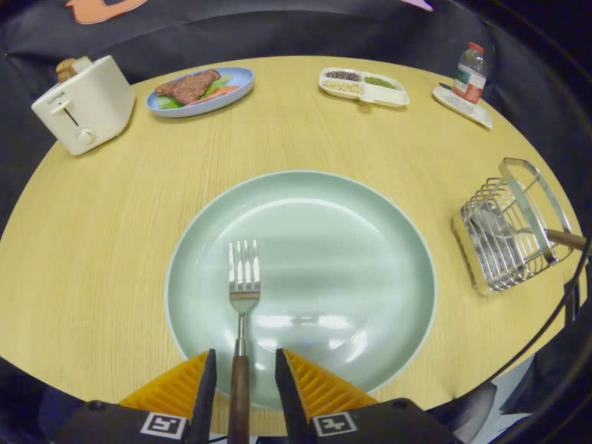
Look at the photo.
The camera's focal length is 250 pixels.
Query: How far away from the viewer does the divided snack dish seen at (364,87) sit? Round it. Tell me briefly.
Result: Roughly 0.37 m from the viewpoint.
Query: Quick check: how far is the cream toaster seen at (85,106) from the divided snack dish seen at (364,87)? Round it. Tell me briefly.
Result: Around 0.45 m.
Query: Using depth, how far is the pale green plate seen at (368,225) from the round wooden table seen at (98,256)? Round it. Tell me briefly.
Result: ~0.27 m
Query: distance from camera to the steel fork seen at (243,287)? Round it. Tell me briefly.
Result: Its depth is about 0.18 m.
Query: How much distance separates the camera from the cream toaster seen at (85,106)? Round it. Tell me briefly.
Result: The depth is 0.22 m.
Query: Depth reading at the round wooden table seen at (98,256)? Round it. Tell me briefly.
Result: 0.19 m from the camera.
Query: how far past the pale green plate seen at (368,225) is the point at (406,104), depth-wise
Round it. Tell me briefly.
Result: Close to 0.13 m.
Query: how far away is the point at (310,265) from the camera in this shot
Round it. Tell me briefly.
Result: Looks like 0.19 m.
